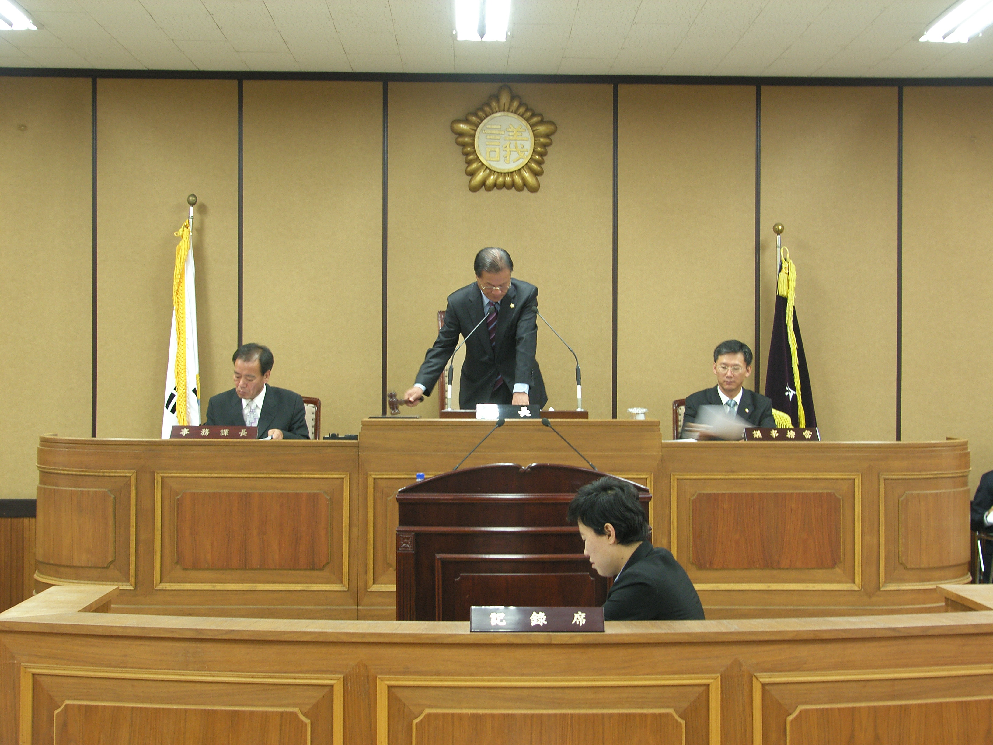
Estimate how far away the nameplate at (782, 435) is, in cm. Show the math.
Endpoints: (744, 434), (819, 434)
Real size: about 34.0 cm
Size in pixels = 819 - 744 = 75 px
Focal length: about 1580 px
Depth = focal length * real size / size in pixels = 1580 * 34.0 / 75 = 716.3 cm
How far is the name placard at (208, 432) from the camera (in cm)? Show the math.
Endpoints: (171, 431), (256, 432)
Real size: about 38.5 cm
Size in pixels = sqrt((256 - 171)^2 + (432 - 431)^2) = 85 px
Depth = focal length * real size / size in pixels = 1580 * 38.5 / 85 = 715.6 cm
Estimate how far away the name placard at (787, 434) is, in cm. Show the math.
Endpoints: (744, 434), (819, 434)
Real size: about 33.8 cm
Size in pixels = 819 - 744 = 75 px
Depth = focal length * real size / size in pixels = 1580 * 33.8 / 75 = 712.1 cm
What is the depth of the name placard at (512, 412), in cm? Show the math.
Endpoints: (476, 411), (540, 413)
Real size: about 28.6 cm
Size in pixels = sqrt((540 - 476)^2 + (413 - 411)^2) = 64 px
Depth = focal length * real size / size in pixels = 1580 * 28.6 / 64 = 706.1 cm
